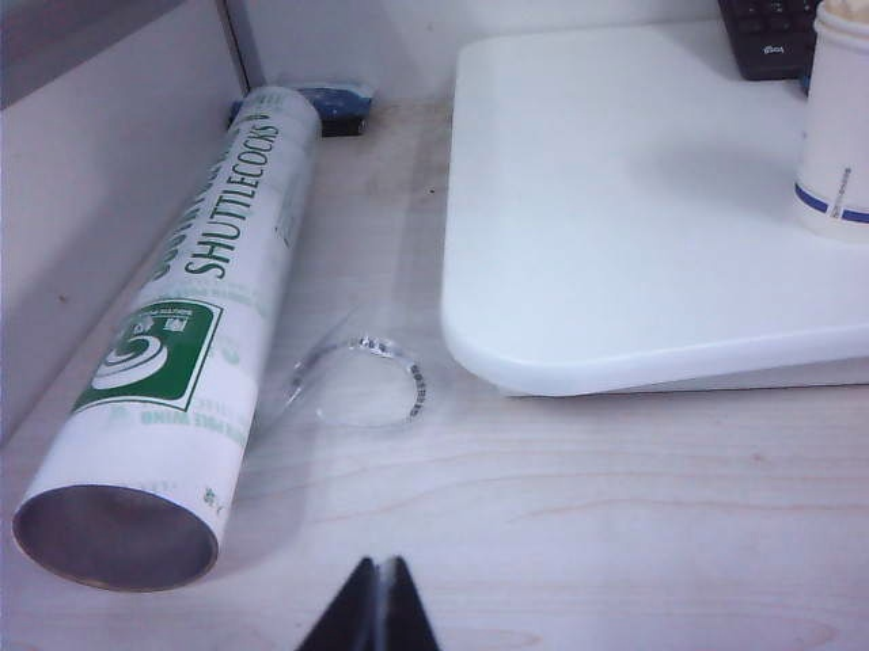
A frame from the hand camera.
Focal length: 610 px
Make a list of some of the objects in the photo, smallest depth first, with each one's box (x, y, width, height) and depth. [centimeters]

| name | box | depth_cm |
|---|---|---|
| white paper cup | [794, 1, 75, 242] | 27.0 |
| white plastic board | [441, 22, 428, 374] | 31.6 |
| black keyboard | [718, 0, 102, 80] | 42.9 |

